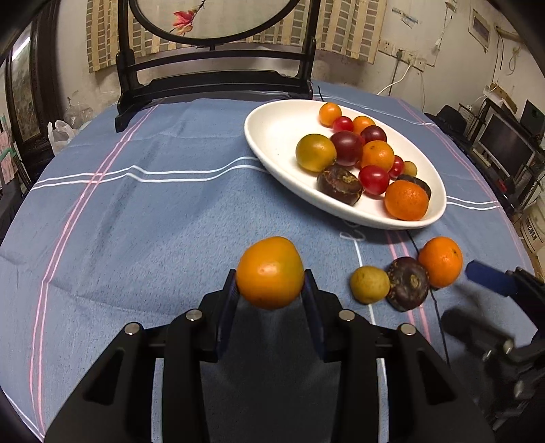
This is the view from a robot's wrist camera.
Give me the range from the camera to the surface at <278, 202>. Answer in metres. 0.179
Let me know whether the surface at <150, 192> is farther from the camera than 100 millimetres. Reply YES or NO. YES
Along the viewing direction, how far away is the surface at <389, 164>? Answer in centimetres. 19.5
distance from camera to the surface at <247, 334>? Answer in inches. 4.5
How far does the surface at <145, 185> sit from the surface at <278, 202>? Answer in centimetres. 13.5
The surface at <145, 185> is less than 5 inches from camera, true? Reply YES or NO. NO
